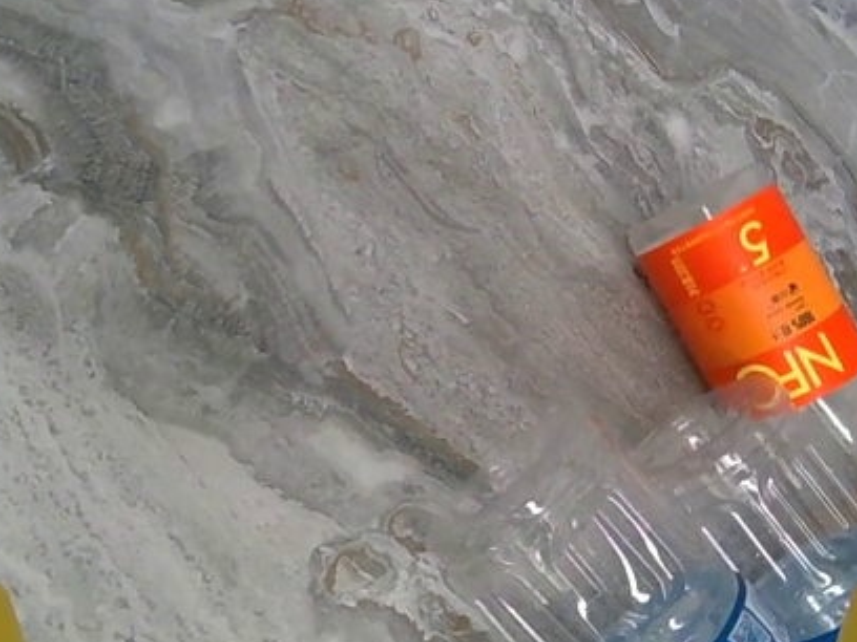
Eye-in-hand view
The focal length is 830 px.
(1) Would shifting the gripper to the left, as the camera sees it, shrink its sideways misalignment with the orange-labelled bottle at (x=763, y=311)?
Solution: No
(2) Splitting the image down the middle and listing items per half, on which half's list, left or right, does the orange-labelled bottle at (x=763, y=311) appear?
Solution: Right
